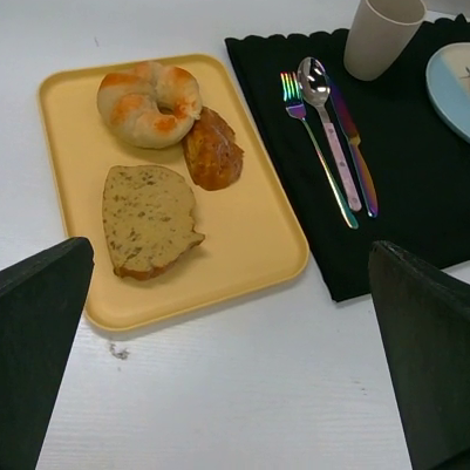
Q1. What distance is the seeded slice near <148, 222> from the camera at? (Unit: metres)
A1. 0.422 metres

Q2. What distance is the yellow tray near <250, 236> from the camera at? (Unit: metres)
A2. 0.459 metres

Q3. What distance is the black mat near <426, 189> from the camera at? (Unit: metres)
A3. 0.523 metres

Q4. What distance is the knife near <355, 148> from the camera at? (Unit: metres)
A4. 0.533 metres

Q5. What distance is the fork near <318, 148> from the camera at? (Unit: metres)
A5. 0.522 metres

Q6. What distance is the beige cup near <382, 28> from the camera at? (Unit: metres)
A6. 0.522 metres

